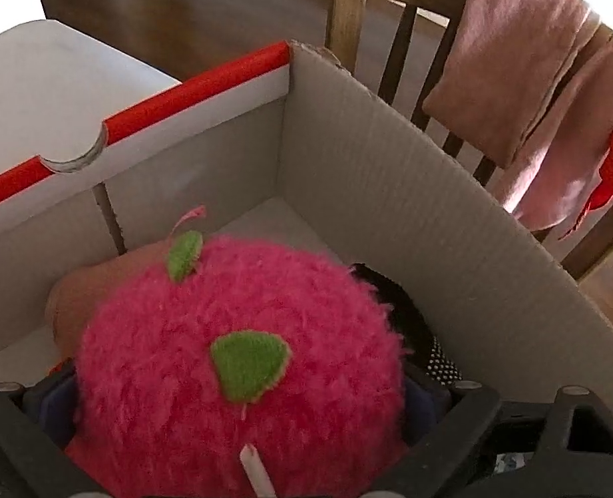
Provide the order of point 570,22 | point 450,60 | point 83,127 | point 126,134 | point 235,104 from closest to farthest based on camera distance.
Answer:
point 126,134, point 235,104, point 83,127, point 570,22, point 450,60

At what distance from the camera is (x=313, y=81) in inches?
8.39

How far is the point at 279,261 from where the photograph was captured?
0.429ft

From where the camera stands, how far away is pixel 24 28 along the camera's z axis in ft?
1.249

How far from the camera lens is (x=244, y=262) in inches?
5.00

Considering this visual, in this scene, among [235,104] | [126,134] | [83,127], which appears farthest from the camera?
[83,127]

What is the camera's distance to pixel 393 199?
8.43 inches

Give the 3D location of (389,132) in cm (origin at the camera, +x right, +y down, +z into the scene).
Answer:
(3.4, -4.6, 19.4)

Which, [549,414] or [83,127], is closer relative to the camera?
[549,414]

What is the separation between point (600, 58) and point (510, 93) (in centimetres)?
11.3

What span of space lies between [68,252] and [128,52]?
5.039 feet

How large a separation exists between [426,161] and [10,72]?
13.86 inches

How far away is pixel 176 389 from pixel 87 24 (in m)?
1.891

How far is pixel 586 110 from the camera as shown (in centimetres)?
42.9

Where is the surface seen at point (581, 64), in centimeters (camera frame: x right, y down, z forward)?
(28.2, -17.9, 42.1)

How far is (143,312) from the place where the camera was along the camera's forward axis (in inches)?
4.50

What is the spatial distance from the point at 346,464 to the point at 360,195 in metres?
0.146

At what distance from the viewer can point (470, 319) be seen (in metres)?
0.206

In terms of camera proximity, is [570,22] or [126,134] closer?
[126,134]

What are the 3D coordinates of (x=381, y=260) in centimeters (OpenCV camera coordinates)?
(3.7, 0.6, 24.4)

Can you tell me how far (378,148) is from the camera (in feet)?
0.673

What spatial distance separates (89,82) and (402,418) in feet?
1.122
